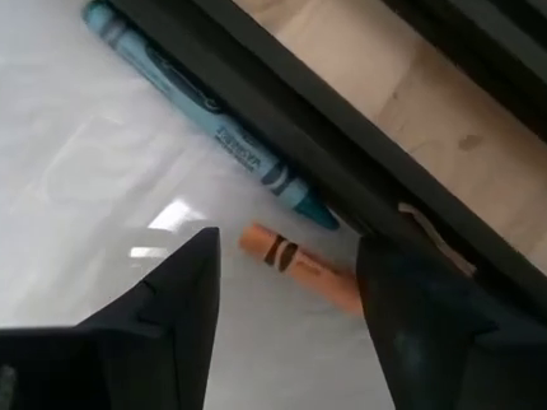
1. Which way would a fan aimed from the black frame rail @ x=472, y=0 at the orange crayon @ x=283, y=255 push the air, left or right as seen by the camera?
left
2. In the camera's image, would moving the blue crayon @ x=104, y=21 straight to the left head it toward the orange crayon @ x=283, y=255?
no
3. If the black frame rail @ x=472, y=0 were turned to face toward the blue crayon @ x=104, y=21, which way would it face in the image, right or left?
left
4. Treating the image as a 2D array with row 0 at the bottom, is the orange crayon @ x=283, y=255 in a higher-numbered row than the blue crayon @ x=104, y=21?
no
